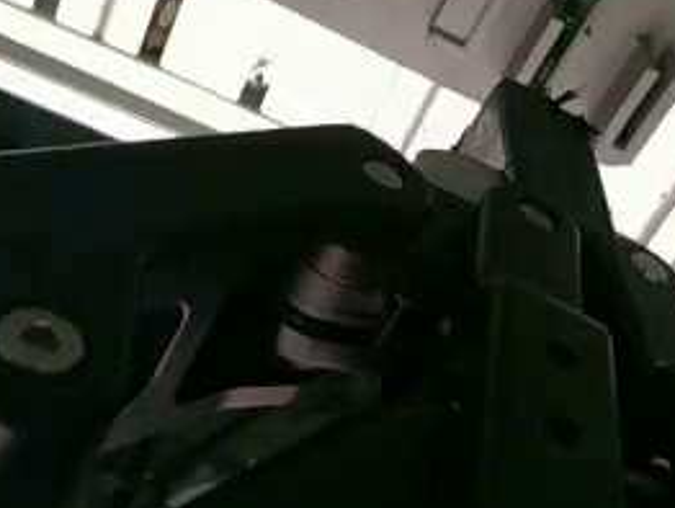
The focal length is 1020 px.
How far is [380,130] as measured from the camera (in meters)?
0.386

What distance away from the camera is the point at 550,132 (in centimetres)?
15.6

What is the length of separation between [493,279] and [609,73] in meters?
0.268

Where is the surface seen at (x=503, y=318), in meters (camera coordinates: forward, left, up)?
(0.094, -0.016, -0.006)

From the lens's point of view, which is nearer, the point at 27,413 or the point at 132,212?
the point at 27,413

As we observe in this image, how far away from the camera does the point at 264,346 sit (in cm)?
11.1

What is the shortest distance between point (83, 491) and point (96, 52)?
1.073ft

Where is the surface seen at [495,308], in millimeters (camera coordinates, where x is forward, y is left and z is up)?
(95, -15, -5)

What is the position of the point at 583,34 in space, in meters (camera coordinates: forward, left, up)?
(0.335, -0.083, 0.074)

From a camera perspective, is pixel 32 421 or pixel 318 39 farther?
pixel 318 39

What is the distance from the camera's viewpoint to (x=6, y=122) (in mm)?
1359

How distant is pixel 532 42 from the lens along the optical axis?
1.085ft

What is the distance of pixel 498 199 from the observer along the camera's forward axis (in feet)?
0.393

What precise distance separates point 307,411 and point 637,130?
257 mm

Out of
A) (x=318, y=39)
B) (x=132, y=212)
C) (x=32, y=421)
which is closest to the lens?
(x=32, y=421)

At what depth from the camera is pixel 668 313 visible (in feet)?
0.385

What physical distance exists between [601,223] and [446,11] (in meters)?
0.218

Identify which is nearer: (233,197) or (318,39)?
(233,197)

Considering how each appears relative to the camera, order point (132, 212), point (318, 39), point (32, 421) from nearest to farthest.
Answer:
1. point (32, 421)
2. point (132, 212)
3. point (318, 39)

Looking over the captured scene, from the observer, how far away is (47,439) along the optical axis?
0.071 metres

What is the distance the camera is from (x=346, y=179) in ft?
0.359

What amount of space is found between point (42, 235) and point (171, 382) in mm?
24

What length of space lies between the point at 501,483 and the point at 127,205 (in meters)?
0.041
